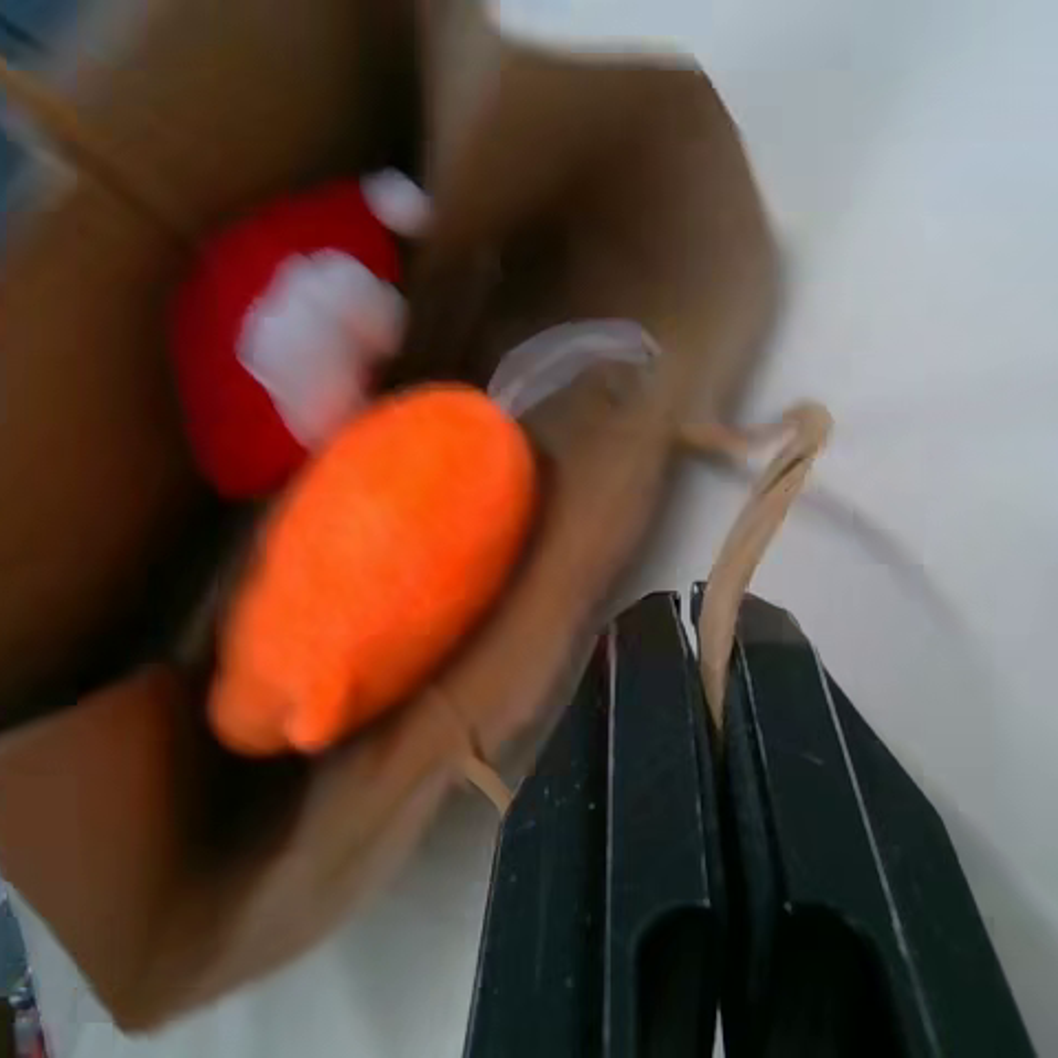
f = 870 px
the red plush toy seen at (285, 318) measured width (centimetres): 4.4
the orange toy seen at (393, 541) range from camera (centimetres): 17.4
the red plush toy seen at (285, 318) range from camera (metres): 0.182
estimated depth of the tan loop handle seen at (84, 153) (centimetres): 16.6
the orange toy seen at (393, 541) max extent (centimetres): 9.0
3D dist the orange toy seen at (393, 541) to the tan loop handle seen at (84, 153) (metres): 0.095
